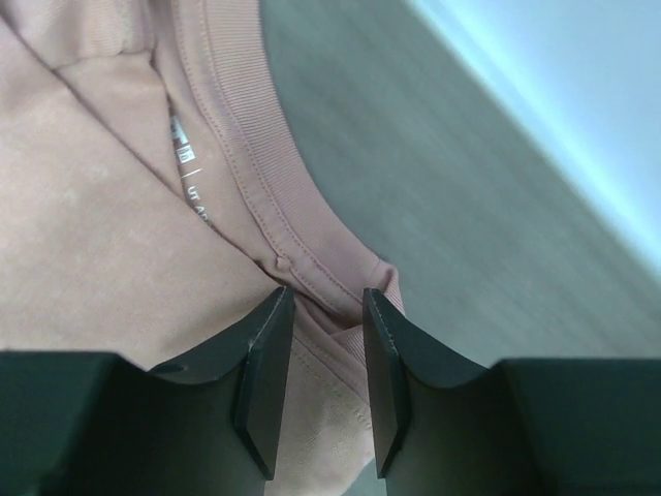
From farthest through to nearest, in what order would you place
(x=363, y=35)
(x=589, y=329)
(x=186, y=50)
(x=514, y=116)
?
(x=589, y=329) > (x=514, y=116) > (x=363, y=35) > (x=186, y=50)

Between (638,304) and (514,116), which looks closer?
(514,116)

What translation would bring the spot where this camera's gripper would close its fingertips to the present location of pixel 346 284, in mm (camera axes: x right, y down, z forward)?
(8, -4, 3)

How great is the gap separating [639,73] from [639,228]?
0.075 metres

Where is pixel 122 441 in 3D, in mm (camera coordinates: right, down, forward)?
(-21, 19, 39)

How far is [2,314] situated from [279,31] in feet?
0.421

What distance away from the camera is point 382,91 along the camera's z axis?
0.156 meters

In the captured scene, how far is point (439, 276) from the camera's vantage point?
172 millimetres

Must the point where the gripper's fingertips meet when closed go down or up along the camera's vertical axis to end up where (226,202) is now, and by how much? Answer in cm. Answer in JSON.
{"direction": "up", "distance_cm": 3.3}

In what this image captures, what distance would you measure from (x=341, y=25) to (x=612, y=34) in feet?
0.416

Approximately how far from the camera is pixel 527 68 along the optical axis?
0.562 feet

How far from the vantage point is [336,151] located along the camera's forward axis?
0.500 feet

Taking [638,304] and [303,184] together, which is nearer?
[303,184]

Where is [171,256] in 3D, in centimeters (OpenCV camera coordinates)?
(-5.3, 0.3, 13.3)

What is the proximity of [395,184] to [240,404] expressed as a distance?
11.0 centimetres

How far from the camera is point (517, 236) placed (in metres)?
0.183

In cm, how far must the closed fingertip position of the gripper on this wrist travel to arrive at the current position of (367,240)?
2.9

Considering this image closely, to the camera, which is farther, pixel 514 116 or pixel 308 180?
pixel 514 116

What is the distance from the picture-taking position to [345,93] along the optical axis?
0.151m

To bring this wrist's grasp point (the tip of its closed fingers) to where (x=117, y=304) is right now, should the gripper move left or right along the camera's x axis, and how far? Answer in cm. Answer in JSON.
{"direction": "left", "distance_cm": 6.7}

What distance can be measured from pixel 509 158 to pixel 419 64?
0.189 feet

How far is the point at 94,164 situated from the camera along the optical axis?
0.123 metres

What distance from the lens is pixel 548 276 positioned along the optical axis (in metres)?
0.191

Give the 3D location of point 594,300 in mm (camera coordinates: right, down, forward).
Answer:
(132, 27, 202)

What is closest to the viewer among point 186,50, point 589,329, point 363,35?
point 186,50

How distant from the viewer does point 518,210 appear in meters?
0.181

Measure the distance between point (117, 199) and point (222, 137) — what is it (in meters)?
0.038
